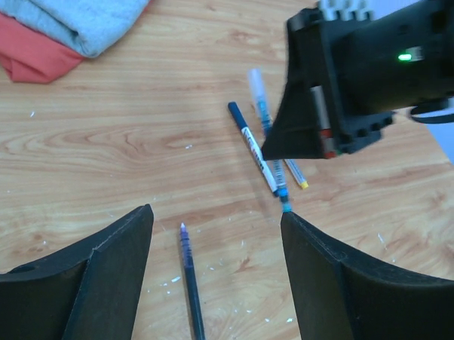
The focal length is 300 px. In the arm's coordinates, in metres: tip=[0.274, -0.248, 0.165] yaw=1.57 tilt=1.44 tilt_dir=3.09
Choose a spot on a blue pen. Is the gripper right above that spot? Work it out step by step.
Blue pen: pixel (233, 107)
Where the gripper would land: (155, 280)
Offset right in the image ≈ 0.071 m
Offset up in the image ≈ 0.228 m
Image right, in the arm's axes = (cos(yaw), sin(yaw)) = (cos(1.57), sin(1.57)) = (0.001, 1.000)
Image up, in the arm's axes = (-sin(yaw), cos(yaw)) = (-1.000, 0.001)
Move = offset right · image right + offset up · image up = 0.071 · (0.001, 1.000) + 0.228 · (-1.000, 0.001) = (-0.228, 0.071) m
New position = tip + move = (0.274, -0.248) + (-0.228, 0.071) = (0.046, -0.177) m
Length of the move = √((-0.228)² + 0.071²) = 0.239 m
Lined up (within 0.02 m)? 0.239 ≥ 0.02, so no
